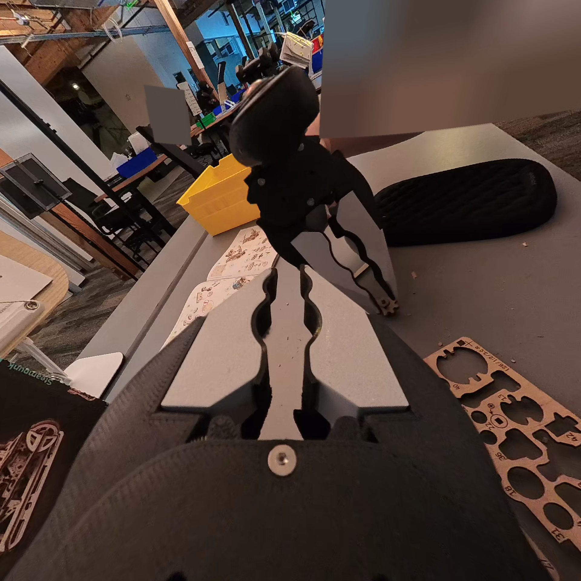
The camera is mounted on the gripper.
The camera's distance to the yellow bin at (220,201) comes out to 50.3 cm.
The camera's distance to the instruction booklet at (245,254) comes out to 43.8 cm.
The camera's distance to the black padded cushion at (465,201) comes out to 26.4 cm.
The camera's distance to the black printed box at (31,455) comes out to 22.8 cm.
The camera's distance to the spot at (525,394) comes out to 14.7 cm.
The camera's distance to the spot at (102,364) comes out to 39.8 cm.
